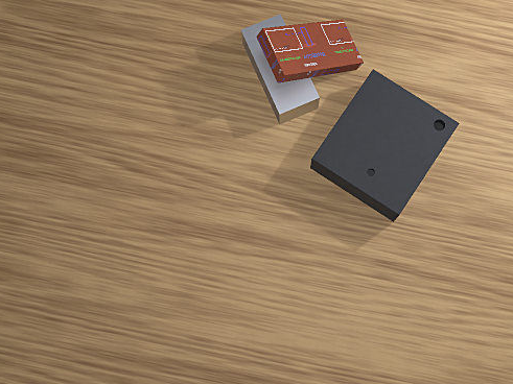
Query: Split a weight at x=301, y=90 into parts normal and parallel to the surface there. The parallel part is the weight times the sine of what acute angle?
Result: approx. 0°
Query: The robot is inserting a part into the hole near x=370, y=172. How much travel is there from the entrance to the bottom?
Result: approx. 0.006 meters
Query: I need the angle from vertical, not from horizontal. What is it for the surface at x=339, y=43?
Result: approx. 60°
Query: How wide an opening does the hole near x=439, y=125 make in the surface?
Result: approx. 0.016 meters
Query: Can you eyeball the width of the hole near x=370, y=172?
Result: approx. 0.011 meters
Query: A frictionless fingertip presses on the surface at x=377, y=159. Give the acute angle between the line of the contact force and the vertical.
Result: approx. 0°
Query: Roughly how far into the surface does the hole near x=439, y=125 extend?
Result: approx. 0.011 meters
